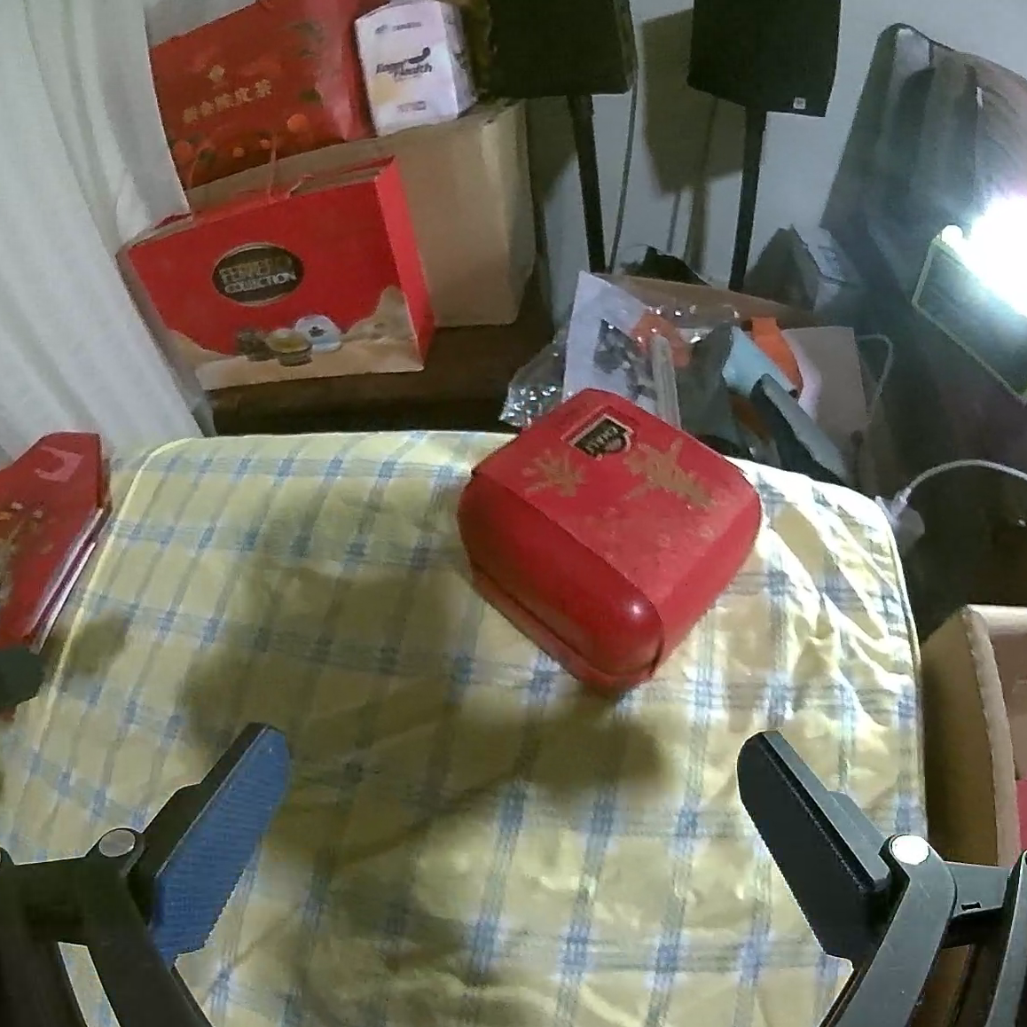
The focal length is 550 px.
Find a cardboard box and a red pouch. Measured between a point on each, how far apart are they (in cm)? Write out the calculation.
Cardboard box: pixel (466, 168), depth ≈ 44.3 cm
Red pouch: pixel (604, 529), depth ≈ 15.0 cm
Gap in the image plane ≈ 40.4 cm
Depth gap = 44.3 − 15.0 = 29.3 cm
Straight-line distance = √(gap in the image plane² + depth gap²) = √(40.4² + 29.3²) = 49.9 cm
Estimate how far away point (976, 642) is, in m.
0.15
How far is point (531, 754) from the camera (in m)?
0.18
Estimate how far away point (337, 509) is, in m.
0.24
